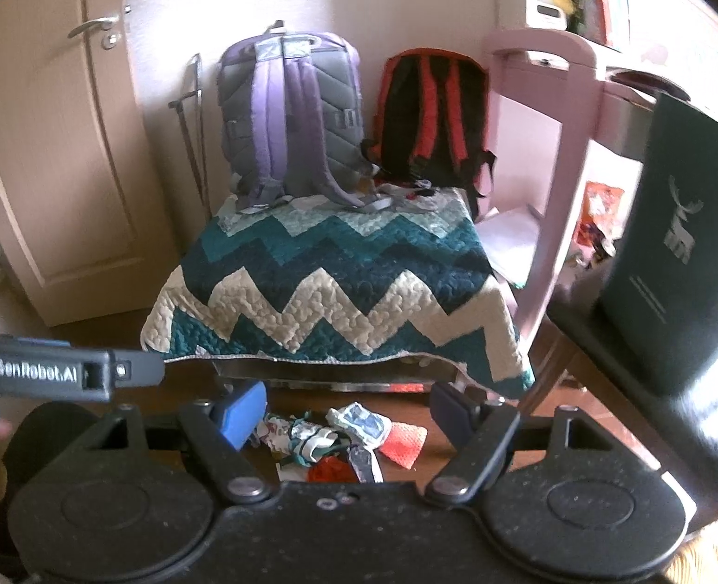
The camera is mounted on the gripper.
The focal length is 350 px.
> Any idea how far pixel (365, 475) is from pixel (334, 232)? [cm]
50.5 cm
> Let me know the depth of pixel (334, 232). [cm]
70.7 cm
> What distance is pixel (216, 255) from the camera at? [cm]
67.5 cm
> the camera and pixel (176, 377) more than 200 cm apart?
no
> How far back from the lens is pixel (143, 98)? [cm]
77.9 cm
